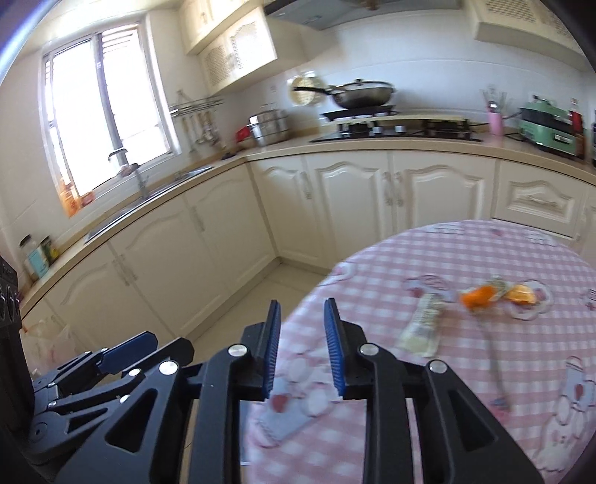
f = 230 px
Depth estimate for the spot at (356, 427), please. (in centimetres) 14.3 centimetres
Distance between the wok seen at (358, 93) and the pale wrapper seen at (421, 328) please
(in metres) 1.014 metres
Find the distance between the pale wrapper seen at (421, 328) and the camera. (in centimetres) 20.9 centimetres
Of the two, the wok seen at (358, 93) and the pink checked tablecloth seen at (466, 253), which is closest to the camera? the pink checked tablecloth
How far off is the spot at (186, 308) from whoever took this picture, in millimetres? 1079 millimetres
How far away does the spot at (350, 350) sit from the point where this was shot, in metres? 0.082 metres
